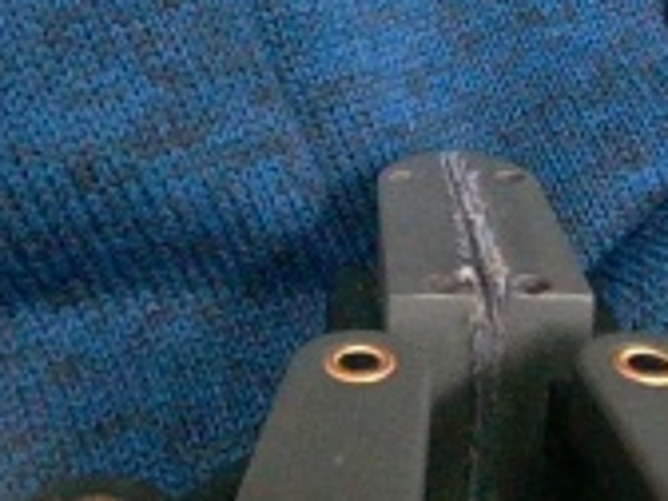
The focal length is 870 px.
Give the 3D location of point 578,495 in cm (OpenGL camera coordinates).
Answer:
(2.1, -2.1, -7.6)

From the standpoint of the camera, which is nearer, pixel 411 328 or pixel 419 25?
pixel 411 328

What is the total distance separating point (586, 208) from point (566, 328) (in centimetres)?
2.5

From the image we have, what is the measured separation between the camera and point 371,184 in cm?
10.0

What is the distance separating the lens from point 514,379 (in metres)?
0.081

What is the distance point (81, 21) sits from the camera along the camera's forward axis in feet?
0.301

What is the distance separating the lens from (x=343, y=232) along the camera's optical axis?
3.93 inches

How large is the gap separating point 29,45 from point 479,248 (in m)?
0.051

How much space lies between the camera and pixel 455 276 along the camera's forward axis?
81 mm

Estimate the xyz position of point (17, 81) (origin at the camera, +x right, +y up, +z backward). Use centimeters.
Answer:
(-3.3, 1.8, -9.0)

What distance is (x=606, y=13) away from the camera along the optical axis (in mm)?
110

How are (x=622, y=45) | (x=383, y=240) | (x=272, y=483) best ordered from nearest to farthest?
(x=272, y=483), (x=383, y=240), (x=622, y=45)

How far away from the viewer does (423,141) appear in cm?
10.4

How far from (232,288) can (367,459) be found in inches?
1.51

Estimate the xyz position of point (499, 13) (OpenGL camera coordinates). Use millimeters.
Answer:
(22, 31, -110)

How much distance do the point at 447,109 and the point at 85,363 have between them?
51mm

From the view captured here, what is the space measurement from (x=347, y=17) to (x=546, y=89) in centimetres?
2.7

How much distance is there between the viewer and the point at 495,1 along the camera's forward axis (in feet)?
0.362

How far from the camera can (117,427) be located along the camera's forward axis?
9.4cm

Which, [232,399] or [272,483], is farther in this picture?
[232,399]

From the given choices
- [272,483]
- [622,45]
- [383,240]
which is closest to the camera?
[272,483]

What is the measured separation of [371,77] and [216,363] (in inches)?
1.47
